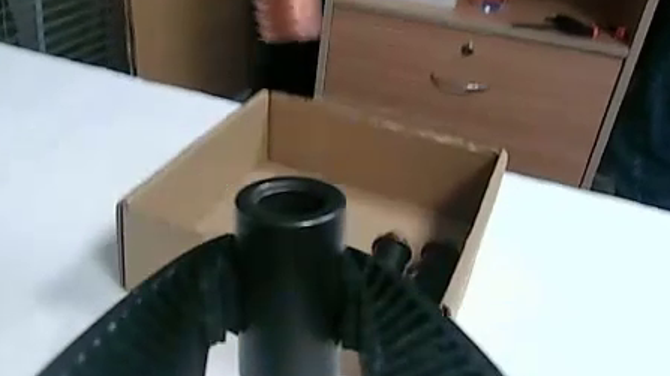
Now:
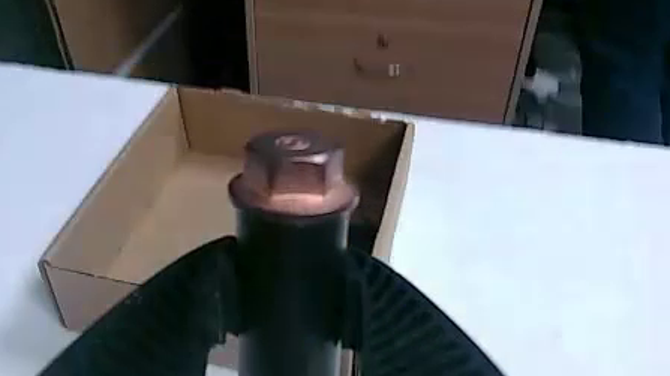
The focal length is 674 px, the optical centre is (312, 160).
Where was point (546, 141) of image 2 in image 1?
[631, 211]
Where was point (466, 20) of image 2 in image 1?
[531, 134]
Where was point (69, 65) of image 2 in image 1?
hidden
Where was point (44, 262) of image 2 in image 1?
[123, 205]
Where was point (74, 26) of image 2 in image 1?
hidden
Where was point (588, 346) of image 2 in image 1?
out of view
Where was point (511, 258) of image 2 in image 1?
[599, 310]
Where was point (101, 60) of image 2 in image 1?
hidden
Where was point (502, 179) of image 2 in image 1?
[589, 237]
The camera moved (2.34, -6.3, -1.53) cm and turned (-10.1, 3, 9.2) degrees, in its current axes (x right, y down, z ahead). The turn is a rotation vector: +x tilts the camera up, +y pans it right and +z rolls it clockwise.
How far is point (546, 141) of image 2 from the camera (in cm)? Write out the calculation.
Match in image 1: (631, 211)
Lens distortion: small
Without the rotation = (631, 211) rotated by (10.1, -3, -9.2) degrees = (586, 44)
Parallax in y = 44 − 141 = -97 px
Pixels from centre = 44 − 160 = -116 px
Depth = (focal length × move down − pixels from centre × move ahead) ÷ parallax = (674 × (-6.3) − (-116) × (-1.53)) ÷ (-97) = (-4246.2 − 177.48) ÷ (-97) = -4423.68 ÷ (-97) = 45.6 cm
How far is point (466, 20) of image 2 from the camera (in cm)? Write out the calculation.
Match in image 1: (531, 134)
Lens distortion: small
Without the rotation = (531, 134) rotated by (10.1, -3, -9.2) degrees = (481, -18)
Parallax in y = -18 − 20 = -38 px
Pixels from centre = -18 − 160 = -178 px
Depth = (focal length × move down − pixels from centre × move ahead) ÷ parallax = (674 × (-6.3) − (-178) × (-1.53)) ÷ (-38) = (-4246.2 − 272.34) ÷ (-38) = -4518.54 ÷ (-38) = 118.9 cm
